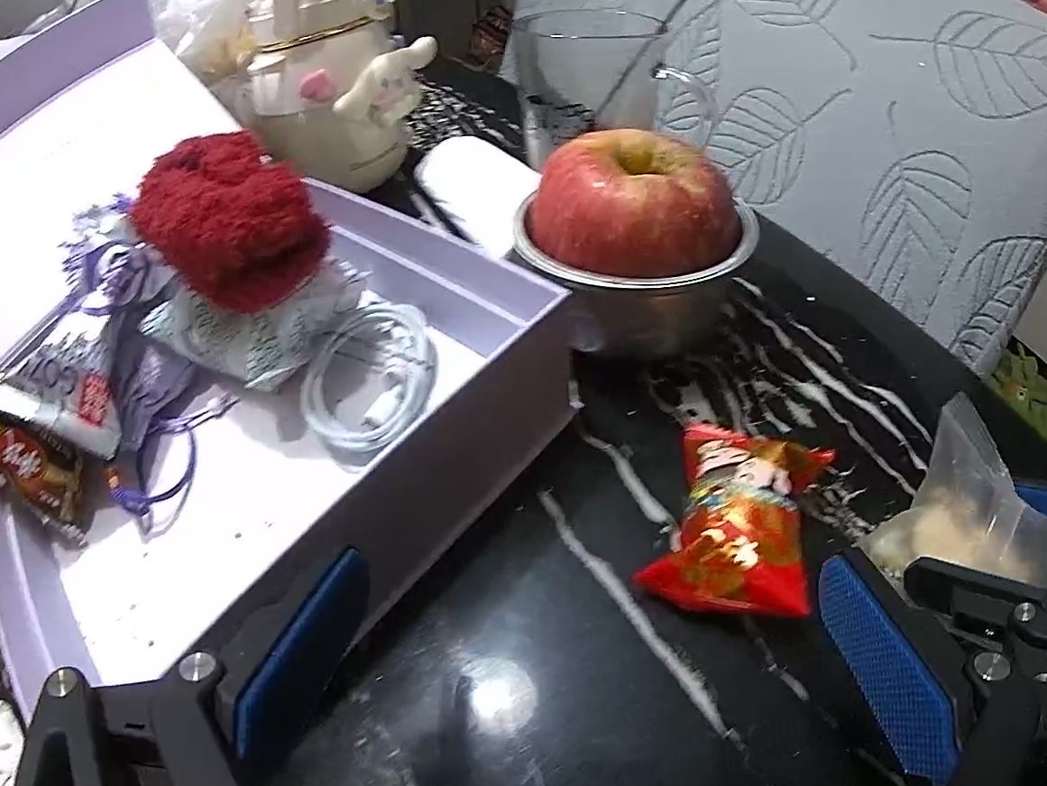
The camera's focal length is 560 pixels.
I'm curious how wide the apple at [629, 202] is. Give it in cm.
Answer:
7.4 cm
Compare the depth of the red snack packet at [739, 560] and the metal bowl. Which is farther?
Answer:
The metal bowl
